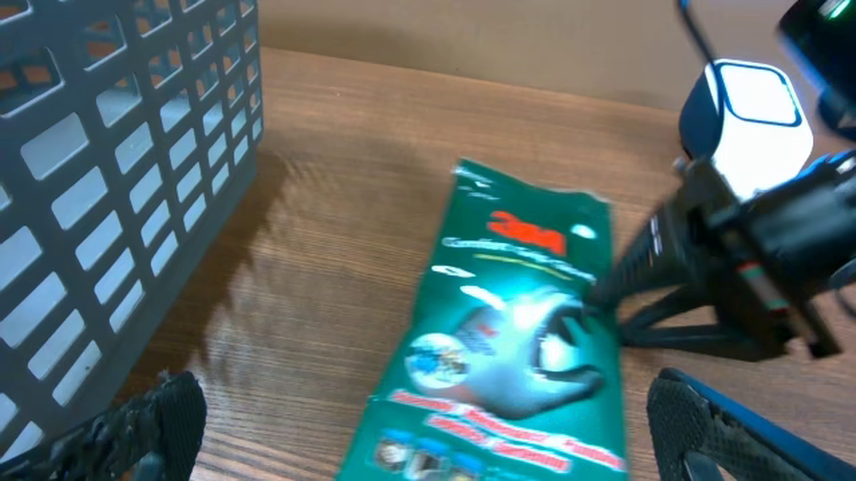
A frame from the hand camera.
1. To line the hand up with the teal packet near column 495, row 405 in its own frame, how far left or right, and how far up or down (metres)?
right: 0.038 m; down: 0.120 m
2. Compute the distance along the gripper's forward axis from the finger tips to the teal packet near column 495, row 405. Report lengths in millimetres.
~109 mm
